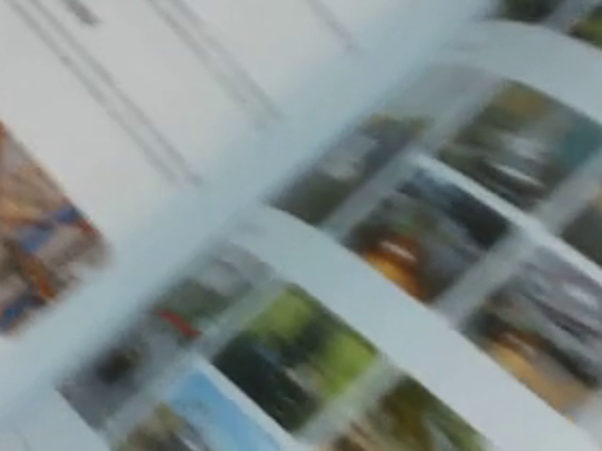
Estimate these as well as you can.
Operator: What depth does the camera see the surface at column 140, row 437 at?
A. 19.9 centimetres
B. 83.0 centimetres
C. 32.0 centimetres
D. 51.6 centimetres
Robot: C.
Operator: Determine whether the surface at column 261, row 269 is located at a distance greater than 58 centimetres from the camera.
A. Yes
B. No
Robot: B.
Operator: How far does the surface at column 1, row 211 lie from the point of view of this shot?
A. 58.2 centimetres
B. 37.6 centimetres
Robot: B.
